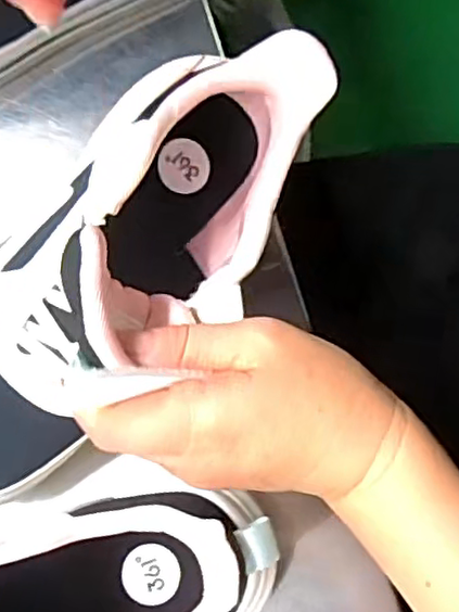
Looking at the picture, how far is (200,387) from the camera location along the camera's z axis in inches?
8.86

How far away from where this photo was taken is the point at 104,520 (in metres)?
0.261

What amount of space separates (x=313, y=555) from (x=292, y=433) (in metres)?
0.142

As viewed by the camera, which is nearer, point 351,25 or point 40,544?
point 40,544

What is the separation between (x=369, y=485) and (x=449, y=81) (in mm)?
1506

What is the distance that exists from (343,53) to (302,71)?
1.331m

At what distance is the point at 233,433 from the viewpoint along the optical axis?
220 mm

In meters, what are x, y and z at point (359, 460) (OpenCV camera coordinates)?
(0.044, 0.053, 0.236)

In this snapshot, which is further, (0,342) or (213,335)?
(0,342)

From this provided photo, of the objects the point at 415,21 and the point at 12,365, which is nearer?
the point at 12,365

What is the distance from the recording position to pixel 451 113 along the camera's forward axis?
5.237 ft

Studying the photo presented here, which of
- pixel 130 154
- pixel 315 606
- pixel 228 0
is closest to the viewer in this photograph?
pixel 130 154

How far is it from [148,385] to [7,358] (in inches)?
3.56

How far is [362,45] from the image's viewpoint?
1.531 meters

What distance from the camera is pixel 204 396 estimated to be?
0.222 metres

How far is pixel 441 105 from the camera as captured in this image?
62.72 inches

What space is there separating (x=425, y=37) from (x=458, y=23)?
0.070 metres

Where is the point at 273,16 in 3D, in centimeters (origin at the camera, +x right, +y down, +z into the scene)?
(5.7, -38.4, 95.4)

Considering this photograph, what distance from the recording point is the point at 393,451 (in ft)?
0.779

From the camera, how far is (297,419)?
0.225m

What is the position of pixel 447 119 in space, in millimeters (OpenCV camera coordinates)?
(480, -409, 1602)

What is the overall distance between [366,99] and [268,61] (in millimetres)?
1363

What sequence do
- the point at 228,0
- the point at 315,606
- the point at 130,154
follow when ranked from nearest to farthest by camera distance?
1. the point at 130,154
2. the point at 315,606
3. the point at 228,0
